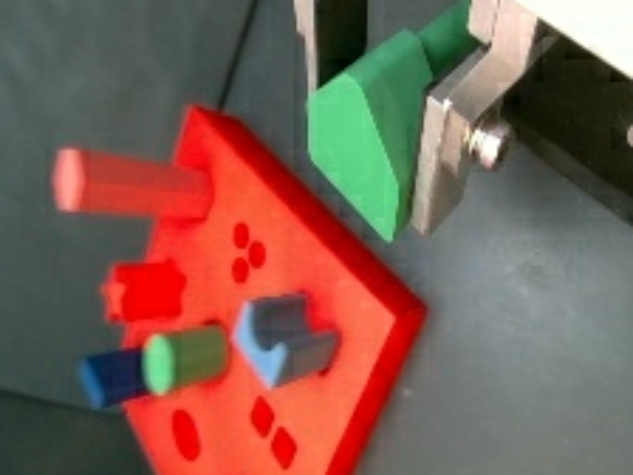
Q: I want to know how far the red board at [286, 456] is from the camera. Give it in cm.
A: 32.5 cm.
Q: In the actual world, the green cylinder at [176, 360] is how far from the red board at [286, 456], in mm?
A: 95 mm.
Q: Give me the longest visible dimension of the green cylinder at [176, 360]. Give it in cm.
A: 6.1 cm.
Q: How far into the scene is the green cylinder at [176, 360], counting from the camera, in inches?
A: 12.1 in.
